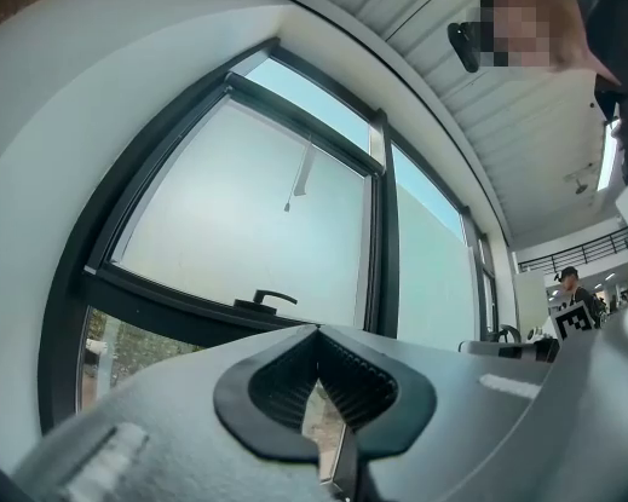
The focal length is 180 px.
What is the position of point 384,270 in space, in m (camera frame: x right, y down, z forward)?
(0.263, 0.075, 0.659)

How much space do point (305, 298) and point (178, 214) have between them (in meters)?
0.45

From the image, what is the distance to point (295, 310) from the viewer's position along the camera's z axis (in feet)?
1.78

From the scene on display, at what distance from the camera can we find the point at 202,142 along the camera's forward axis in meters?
0.48

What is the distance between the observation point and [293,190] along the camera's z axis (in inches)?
24.87

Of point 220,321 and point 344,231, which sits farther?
point 344,231

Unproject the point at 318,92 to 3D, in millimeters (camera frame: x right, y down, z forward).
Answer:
(33, -1020, 925)

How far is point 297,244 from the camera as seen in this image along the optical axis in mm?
596

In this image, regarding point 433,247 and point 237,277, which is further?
point 433,247

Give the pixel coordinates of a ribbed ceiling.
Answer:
(493, 115)

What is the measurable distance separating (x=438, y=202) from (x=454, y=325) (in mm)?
1096

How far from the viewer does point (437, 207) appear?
143.3cm

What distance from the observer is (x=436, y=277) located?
3.431 feet

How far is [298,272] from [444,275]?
44.39 inches

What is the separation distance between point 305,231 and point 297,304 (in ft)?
0.80

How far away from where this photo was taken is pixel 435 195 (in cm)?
148.7

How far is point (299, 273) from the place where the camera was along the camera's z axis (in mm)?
578
